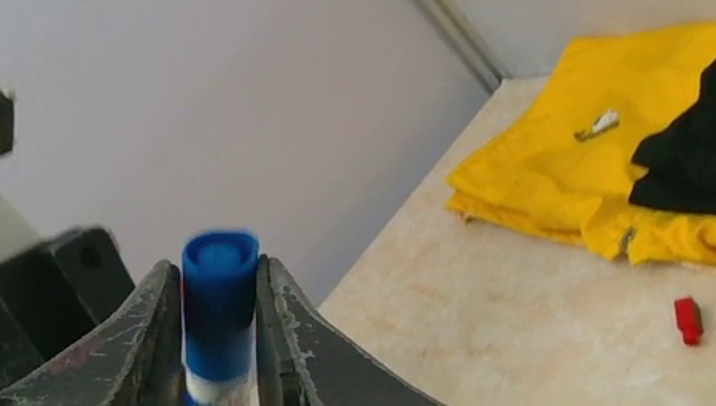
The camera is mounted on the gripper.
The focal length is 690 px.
What is the depth value of pixel (x=468, y=23)?
(a) 37 inches
(b) 13 inches
(c) 22 inches
(d) 64 inches
-> (a)
Estimate the distance between the camera and pixel (x=478, y=2).
(a) 19 inches
(b) 35 inches
-> (b)
I'd like the distance from the camera to pixel (x=373, y=129).
(a) 76 inches
(b) 36 inches
(c) 17 inches
(d) 8 inches
-> (b)
In this picture, how far from the camera is pixel (x=462, y=207)?
(a) 17 inches
(b) 9 inches
(c) 30 inches
-> (c)
Distance of pixel (x=361, y=384) from the lens?
(a) 3 inches
(b) 12 inches
(c) 8 inches
(d) 5 inches
-> (a)
Pixel (x=193, y=102) or pixel (x=116, y=351), which one's closer?
(a) pixel (x=193, y=102)
(b) pixel (x=116, y=351)
-> (b)
